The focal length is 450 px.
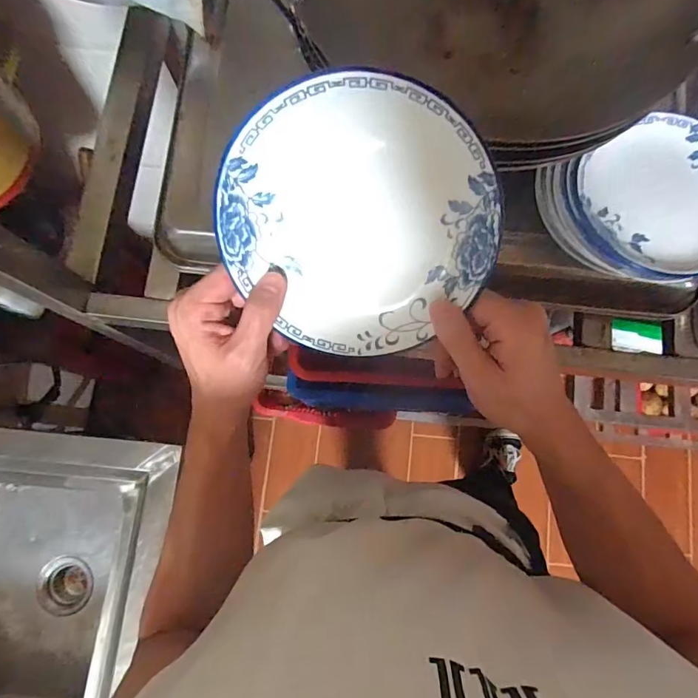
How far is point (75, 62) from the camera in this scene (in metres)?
0.727

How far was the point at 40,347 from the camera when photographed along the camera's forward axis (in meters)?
1.116

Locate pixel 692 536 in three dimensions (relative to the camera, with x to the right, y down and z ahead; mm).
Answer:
(1045, 570, 1311)

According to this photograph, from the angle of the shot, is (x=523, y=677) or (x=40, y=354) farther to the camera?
(x=40, y=354)

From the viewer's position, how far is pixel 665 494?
1333mm

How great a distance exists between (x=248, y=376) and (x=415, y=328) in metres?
0.116

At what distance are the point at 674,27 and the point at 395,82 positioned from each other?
0.901 ft

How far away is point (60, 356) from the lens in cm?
118.6

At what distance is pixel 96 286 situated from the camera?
513 mm

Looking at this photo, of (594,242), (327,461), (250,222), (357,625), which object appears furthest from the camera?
(327,461)

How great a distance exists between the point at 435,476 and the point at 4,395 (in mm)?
1141

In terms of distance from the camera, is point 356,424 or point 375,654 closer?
point 375,654

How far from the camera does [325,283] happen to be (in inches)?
12.12

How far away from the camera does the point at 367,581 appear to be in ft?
0.919

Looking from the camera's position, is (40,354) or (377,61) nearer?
(377,61)

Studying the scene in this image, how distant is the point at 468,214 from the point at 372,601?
23.6 centimetres

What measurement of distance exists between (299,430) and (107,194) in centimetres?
97.7

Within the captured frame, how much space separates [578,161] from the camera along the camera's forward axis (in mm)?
401

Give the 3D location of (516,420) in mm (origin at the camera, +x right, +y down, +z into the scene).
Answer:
(111, 47, 294)

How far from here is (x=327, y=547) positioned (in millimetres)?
306

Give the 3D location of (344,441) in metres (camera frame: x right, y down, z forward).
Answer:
(-0.011, 0.284, 1.370)

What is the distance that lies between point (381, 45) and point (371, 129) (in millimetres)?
266

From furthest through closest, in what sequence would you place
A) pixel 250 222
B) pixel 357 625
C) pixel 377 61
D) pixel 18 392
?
pixel 18 392 > pixel 377 61 > pixel 250 222 > pixel 357 625
